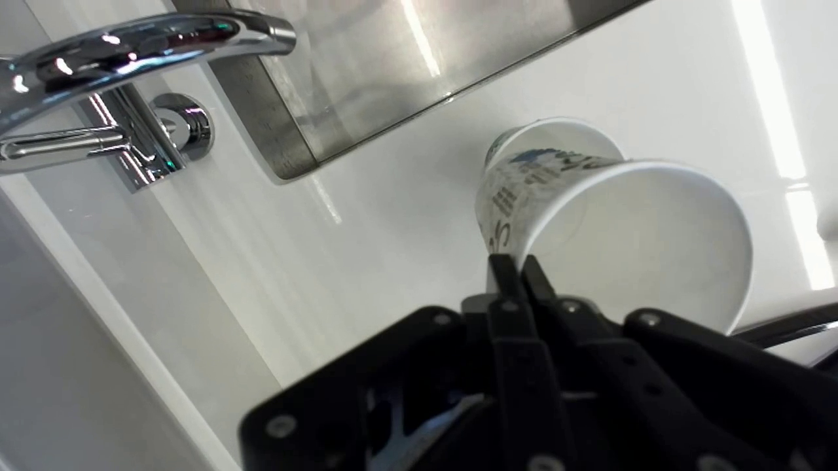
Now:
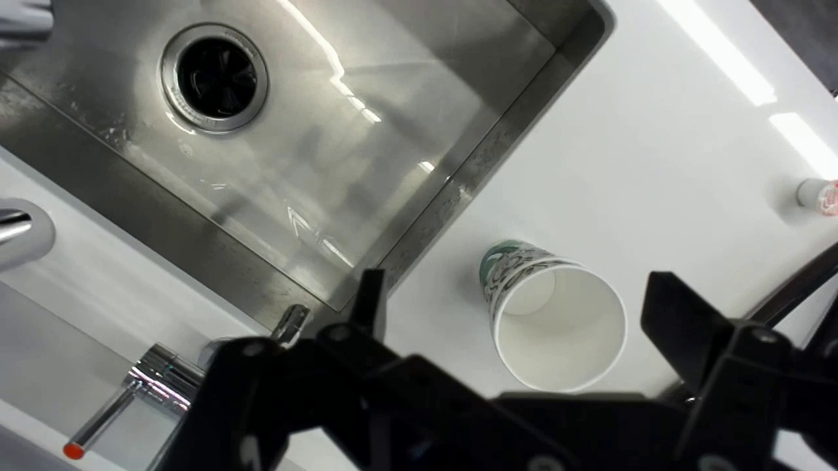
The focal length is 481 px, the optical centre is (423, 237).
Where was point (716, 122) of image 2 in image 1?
[811, 106]
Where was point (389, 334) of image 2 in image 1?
[364, 178]
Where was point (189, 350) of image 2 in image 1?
[146, 95]
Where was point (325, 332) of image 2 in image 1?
on the gripper
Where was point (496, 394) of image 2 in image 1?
[445, 296]
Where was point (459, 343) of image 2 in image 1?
[432, 223]
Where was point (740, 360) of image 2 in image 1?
on the gripper
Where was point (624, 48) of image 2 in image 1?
out of view
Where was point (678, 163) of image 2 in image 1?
[750, 132]
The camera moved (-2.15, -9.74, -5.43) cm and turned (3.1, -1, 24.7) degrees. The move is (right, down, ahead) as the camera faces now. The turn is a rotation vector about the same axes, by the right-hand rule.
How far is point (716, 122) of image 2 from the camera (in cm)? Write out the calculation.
Same point in image 1: (811, 106)
Lens distortion: small
Without the rotation = (811, 106) rotated by (-3.1, 1, -24.7) degrees = (732, -18)
Shift in y = -18 - 122 = -140 px
Pixels from centre = -18 - 237 = -255 px
Depth = (focal length × move down - pixels from centre × move ahead) / shift = (481 × (-9.74) - (-255) × (-5.43)) / (-140) = (-4684.94 - 1384.65) / (-140) = -6069.59 / (-140) = 43.4 cm
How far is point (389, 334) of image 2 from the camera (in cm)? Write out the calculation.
Same point in image 1: (364, 178)
Lens distortion: small
Without the rotation = (364, 178) rotated by (-3.1, 1, -24.7) degrees = (359, 232)
Shift in y = 232 - 334 = -102 px
Pixels from centre = 232 - 237 = -5 px
Depth = (focal length × move down - pixels from centre × move ahead) / shift = (481 × (-9.74) - (-5) × (-5.43)) / (-102) = (-4684.94 - 27.15) / (-102) = -4712.09 / (-102) = 46.2 cm
